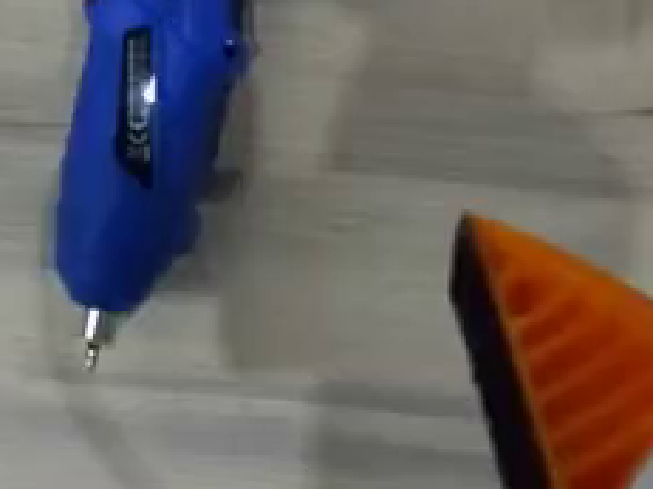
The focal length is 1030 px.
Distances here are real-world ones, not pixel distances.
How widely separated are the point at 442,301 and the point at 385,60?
90 mm

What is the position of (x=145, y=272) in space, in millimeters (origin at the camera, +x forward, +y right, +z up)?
(340, -60, -9)

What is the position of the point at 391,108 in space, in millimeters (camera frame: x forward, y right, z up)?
(375, 23, 49)

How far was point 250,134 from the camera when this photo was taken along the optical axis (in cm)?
37.3

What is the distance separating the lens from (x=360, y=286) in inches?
15.23

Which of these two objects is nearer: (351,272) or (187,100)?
(187,100)

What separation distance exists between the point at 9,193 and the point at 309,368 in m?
0.129

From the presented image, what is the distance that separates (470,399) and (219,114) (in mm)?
144

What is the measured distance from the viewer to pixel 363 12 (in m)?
0.368

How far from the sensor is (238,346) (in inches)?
15.24

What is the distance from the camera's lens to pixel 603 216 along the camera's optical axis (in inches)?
15.34

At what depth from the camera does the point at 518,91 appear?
378 mm

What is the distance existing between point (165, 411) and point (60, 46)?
0.141 m

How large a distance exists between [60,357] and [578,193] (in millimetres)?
199

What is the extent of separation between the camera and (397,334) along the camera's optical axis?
0.391 meters

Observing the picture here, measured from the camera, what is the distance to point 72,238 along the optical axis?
0.334 m

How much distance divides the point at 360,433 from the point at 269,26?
0.509 feet

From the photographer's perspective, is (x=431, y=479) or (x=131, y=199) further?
(x=431, y=479)

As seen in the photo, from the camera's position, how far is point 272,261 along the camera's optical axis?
0.382m

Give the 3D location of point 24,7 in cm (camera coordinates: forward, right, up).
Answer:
(35.7, -10.8, 8.5)
